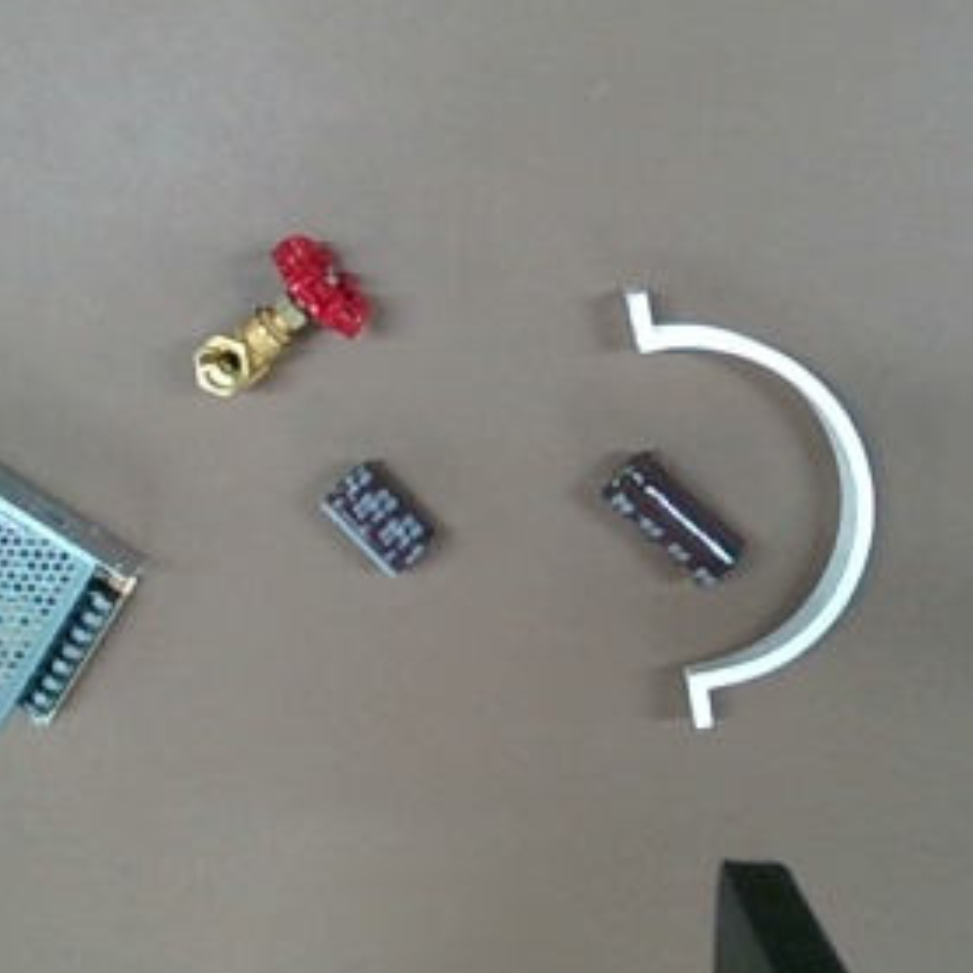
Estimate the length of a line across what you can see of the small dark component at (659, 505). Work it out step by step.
Actual span ~ 6.6 cm
Endpoints: (621, 467), (727, 573)
Apparent span = sqrt((727 - 621)**2 + (573 - 467)**2) = 150 px
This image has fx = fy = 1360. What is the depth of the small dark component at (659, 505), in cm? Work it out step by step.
Depth = focal length * actual span / apparent span = 1360 * 6.6 / 150 = 59.8 cm
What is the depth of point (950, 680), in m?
0.623
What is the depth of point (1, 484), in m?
0.617
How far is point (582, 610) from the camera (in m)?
0.629
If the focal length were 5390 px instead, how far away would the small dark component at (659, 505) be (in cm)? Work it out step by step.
Depth = focal length * actual span / apparent span = 5390 * 6.6 / 150 = 237.2 cm
